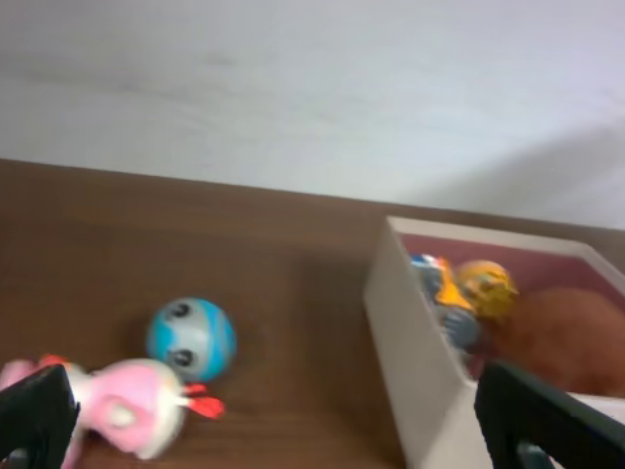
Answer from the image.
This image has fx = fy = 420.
Could you tell me how far to the left or right the blue toy at 190,338 is from the fingers? Use centimetres. Answer in a sentence.
Compared with the fingertips, the blue toy at 190,338 sits off to the side by 5.8 centimeters to the left.
The blue toy at 190,338 — depth? Use centimetres. Answer in a sentence.
The blue toy at 190,338 appears at a camera distance of 27.5 centimeters.
